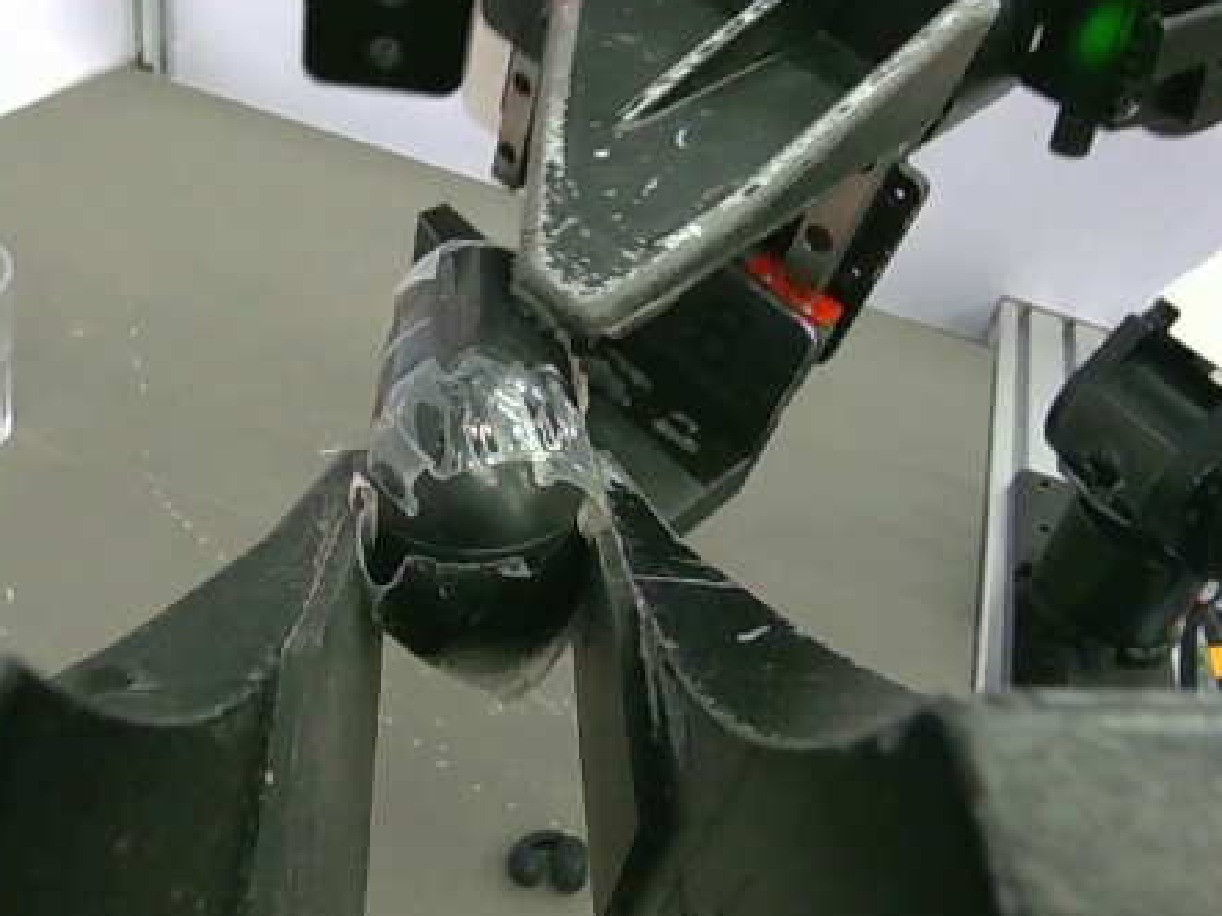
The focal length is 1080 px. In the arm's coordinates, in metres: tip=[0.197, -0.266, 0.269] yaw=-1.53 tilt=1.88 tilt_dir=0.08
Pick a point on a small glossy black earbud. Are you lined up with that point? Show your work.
Small glossy black earbud: pixel (547, 856)
Where the gripper would land if lowered straight down: (478, 479)
Error right in the picture ≈ 0.049 m
Error up in the picture ≈ 0.104 m, after correcting for the viewing angle (in raw pixels, the point is below the landing spot)
Picture right, in the arm's axes = (cos(yaw), sin(yaw)) = (cos(-1.53), sin(-1.53)) = (0.041, -0.999)
Picture up, in the arm's axes = (-sin(yaw), cos(yaw)) = (0.999, 0.041)
Move = error right × picture right + error up × picture up = 0.049 × (0.041, -0.999) + 0.104 × (0.999, 0.041) = (0.106, -0.045) m
Goal = tip + move = (0.197, -0.266) + (0.106, -0.045) = (0.303, -0.311) m
Distance to move = √(0.106² + (-0.045)²) = 0.115 m
Lined up (within 0.02 m)? 0.115 ≥ 0.02, so no
